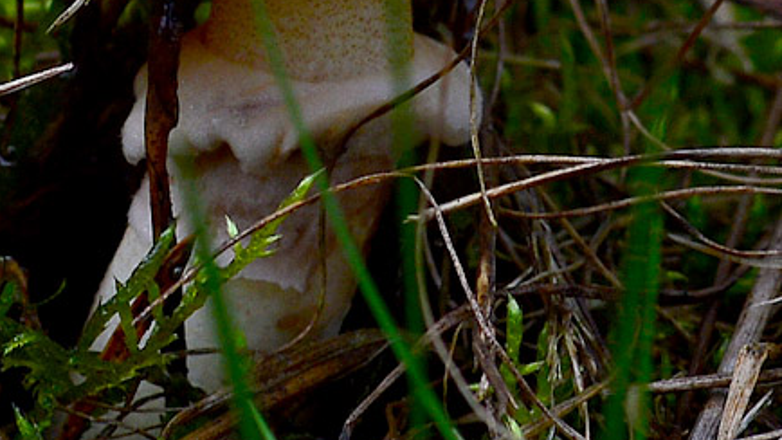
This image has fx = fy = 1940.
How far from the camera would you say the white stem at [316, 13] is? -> 213 millimeters
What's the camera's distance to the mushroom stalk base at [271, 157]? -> 214 millimeters
